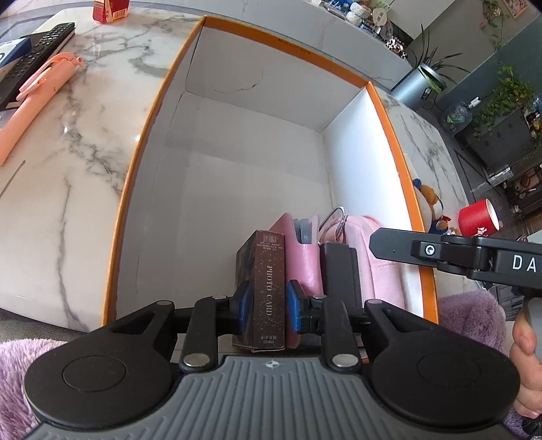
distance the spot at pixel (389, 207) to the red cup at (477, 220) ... 0.418 metres.
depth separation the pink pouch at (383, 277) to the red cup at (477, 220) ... 0.260 metres.
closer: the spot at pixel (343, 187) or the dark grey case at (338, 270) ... The dark grey case at (338, 270).
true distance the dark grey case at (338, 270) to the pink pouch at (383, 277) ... 0.040 metres.
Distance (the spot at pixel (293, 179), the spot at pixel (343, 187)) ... 0.061 metres.
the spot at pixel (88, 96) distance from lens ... 0.220 metres.
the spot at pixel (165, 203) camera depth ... 0.219 metres.
